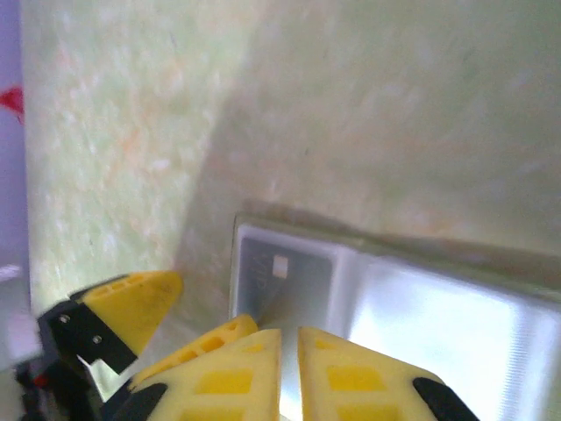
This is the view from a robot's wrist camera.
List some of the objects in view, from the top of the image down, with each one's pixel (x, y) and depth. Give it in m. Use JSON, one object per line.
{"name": "red object", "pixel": [13, 100], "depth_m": 0.482}
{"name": "red object", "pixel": [40, 381], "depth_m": 0.161}

